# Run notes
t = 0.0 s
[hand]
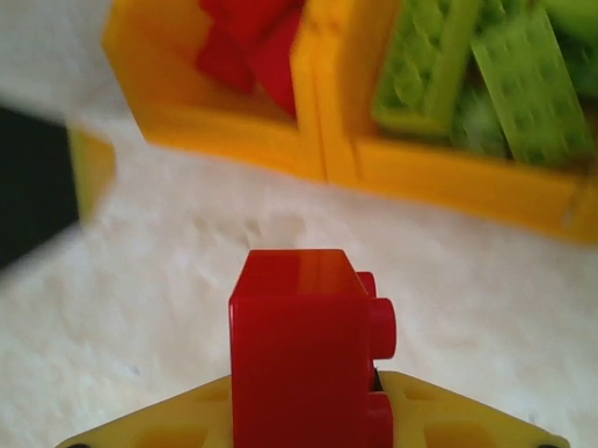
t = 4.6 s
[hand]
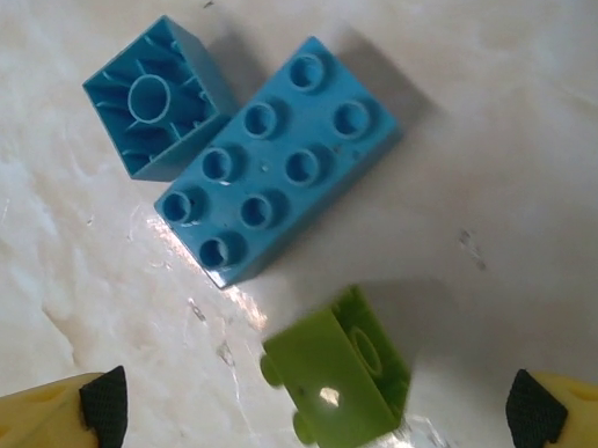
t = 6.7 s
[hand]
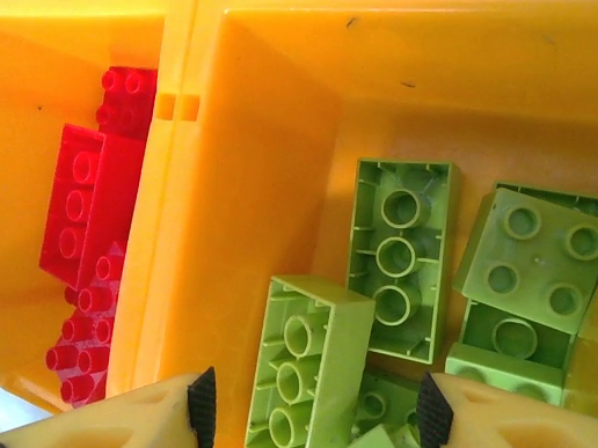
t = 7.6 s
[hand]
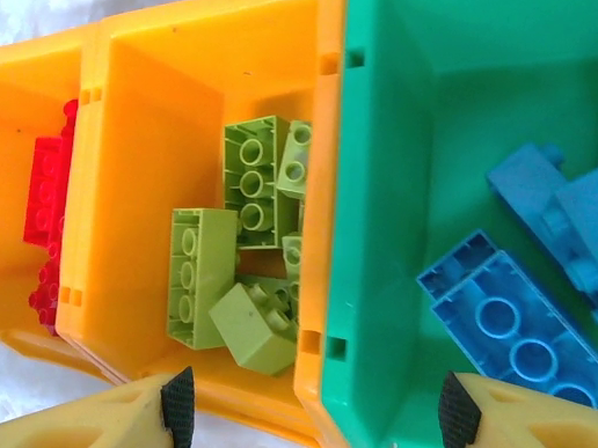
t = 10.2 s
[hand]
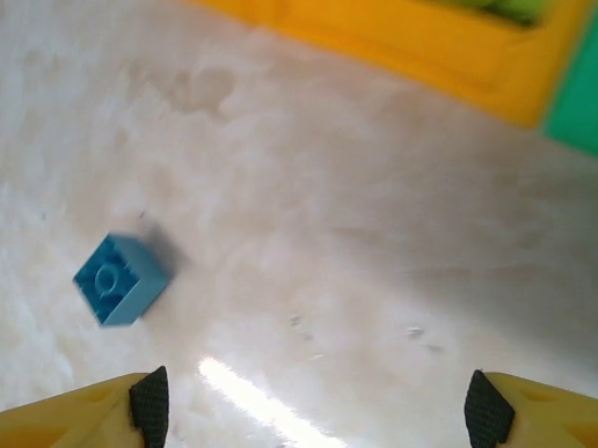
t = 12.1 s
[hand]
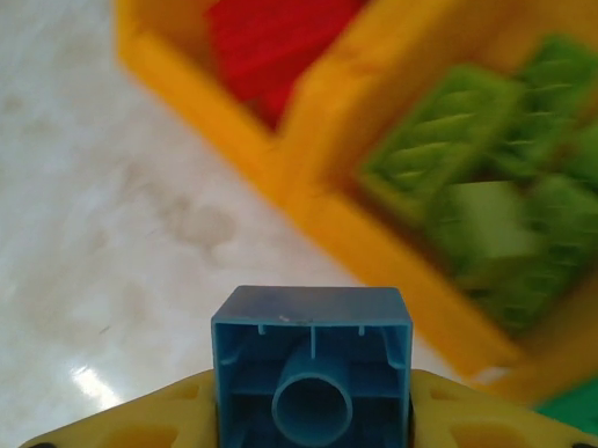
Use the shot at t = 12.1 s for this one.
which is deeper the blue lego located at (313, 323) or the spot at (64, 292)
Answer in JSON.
{"answer": "spot at (64, 292)"}
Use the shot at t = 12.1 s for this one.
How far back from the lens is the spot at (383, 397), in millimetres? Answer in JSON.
{"answer_mm": 86}
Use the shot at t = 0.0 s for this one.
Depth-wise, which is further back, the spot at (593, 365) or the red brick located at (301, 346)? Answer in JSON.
{"answer": "spot at (593, 365)"}
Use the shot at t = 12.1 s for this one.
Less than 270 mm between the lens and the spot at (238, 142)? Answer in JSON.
{"answer": true}
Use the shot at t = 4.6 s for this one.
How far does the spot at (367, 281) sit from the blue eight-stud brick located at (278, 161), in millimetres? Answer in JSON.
{"answer_mm": 43}
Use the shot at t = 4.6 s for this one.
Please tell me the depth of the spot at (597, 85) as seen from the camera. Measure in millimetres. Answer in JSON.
{"answer_mm": 110}
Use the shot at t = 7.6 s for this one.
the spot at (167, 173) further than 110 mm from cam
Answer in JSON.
{"answer": true}
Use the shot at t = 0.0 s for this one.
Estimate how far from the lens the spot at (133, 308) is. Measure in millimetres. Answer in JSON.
{"answer_mm": 300}
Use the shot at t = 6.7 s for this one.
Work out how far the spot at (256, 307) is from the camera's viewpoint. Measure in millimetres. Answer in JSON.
{"answer_mm": 157}
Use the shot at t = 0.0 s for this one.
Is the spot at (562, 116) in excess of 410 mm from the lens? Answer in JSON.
{"answer": false}
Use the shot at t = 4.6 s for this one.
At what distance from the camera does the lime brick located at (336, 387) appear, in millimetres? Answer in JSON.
{"answer_mm": 101}
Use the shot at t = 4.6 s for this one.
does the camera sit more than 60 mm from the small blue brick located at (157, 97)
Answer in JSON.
{"answer": true}
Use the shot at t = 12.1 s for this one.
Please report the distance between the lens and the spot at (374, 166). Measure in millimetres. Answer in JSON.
{"answer_mm": 191}
